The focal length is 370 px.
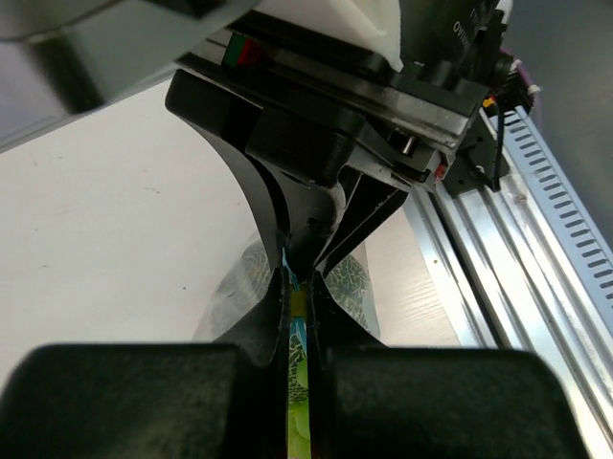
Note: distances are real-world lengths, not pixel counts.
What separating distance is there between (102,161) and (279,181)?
1.776 feet

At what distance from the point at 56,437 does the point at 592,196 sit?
488 millimetres

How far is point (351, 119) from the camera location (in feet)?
0.248

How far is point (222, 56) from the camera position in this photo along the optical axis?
0.085 metres

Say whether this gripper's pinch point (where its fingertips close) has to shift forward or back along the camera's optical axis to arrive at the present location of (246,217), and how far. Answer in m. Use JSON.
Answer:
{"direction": "forward", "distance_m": 0.321}

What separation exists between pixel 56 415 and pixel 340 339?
59 mm

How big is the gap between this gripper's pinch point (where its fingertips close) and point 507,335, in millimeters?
315

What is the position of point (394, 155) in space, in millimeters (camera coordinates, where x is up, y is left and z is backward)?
(23, -26, -113)

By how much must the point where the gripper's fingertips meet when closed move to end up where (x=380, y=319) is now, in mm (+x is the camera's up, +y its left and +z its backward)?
(-75, -81, -255)

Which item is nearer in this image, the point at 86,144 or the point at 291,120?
the point at 291,120

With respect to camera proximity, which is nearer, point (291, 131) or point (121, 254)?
point (291, 131)

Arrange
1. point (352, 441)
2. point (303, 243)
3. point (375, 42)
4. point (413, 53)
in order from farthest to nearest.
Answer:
point (303, 243)
point (413, 53)
point (375, 42)
point (352, 441)

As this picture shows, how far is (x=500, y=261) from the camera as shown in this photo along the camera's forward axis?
394 mm

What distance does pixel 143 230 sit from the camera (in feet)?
1.631

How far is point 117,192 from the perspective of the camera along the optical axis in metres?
0.524

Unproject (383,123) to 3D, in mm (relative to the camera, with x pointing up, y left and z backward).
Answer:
(24, -17, -82)

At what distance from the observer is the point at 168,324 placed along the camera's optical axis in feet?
1.483

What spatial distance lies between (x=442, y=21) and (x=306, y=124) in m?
0.052

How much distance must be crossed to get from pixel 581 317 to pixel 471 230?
0.133 meters

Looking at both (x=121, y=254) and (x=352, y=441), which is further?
(x=121, y=254)

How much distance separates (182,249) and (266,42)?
426 mm

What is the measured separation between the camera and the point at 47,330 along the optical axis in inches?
19.10

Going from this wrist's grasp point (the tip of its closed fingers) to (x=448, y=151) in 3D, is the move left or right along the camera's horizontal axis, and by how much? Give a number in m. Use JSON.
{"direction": "right", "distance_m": 0.032}

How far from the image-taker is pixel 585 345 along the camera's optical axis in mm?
357

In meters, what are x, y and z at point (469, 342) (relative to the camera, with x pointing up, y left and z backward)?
(-0.113, -0.166, -0.381)

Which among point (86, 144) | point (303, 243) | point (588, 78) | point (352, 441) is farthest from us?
point (86, 144)

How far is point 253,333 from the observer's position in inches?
3.34
